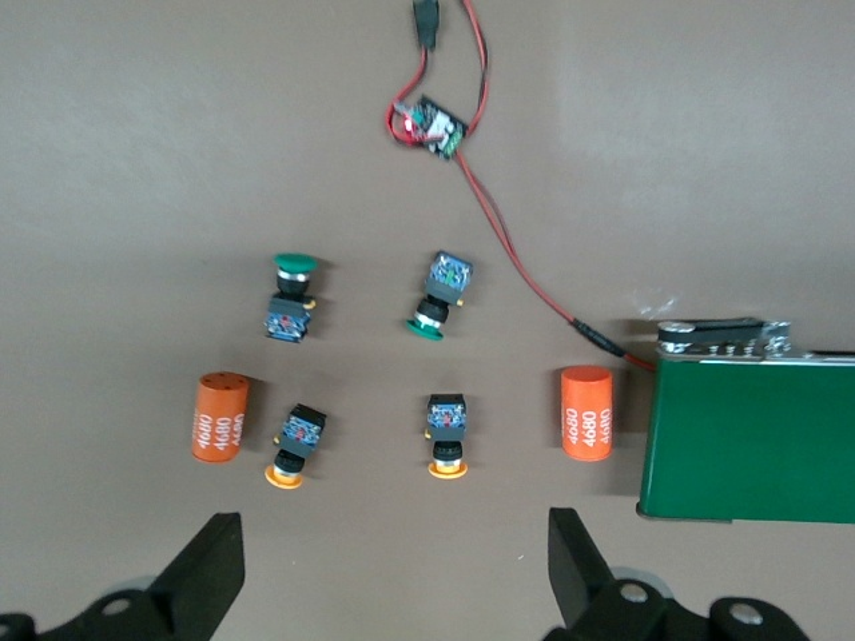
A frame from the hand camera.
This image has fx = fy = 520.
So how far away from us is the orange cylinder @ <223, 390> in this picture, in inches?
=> around 19.3 in
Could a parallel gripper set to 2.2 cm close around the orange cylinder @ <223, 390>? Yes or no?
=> no
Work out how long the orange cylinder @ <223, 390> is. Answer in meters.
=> around 0.090 m
